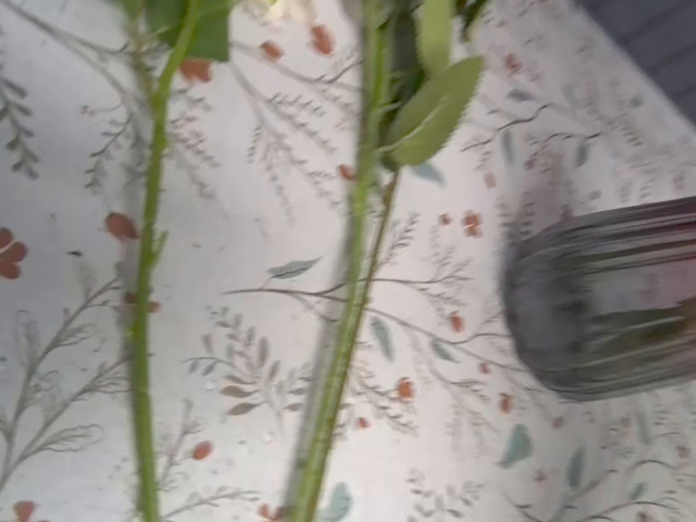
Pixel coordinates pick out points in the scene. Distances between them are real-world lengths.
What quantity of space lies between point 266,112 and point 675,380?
0.797 feet

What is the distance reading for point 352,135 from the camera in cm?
26.6

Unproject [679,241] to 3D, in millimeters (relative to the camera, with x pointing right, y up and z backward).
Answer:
(157, 8, -240)

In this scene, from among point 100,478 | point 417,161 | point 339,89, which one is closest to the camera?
point 100,478

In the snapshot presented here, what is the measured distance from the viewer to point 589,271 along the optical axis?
26.7cm

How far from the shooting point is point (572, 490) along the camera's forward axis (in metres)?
0.305

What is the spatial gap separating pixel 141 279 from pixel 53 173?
0.044 m

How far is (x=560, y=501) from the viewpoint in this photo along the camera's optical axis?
0.295 m

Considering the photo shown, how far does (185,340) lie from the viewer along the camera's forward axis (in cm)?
18.9

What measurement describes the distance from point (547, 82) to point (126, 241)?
0.334m

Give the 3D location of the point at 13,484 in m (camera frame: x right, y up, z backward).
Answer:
(-0.101, -0.064, -0.148)

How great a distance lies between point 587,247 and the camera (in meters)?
0.273

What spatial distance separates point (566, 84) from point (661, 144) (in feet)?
0.528

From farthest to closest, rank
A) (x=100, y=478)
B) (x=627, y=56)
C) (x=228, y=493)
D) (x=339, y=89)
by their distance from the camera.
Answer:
(x=627, y=56)
(x=339, y=89)
(x=228, y=493)
(x=100, y=478)

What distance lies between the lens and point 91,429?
0.537 feet

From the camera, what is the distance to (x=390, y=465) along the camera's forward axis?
23.0 centimetres

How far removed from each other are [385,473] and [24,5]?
0.221 meters

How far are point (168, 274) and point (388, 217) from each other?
0.113 metres

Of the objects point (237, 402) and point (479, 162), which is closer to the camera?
point (237, 402)

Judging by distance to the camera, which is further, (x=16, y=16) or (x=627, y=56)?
(x=627, y=56)

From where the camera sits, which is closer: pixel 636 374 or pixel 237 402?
pixel 237 402

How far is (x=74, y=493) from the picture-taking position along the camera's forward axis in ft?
0.512

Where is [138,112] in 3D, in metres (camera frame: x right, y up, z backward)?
(-0.080, 0.052, -0.201)
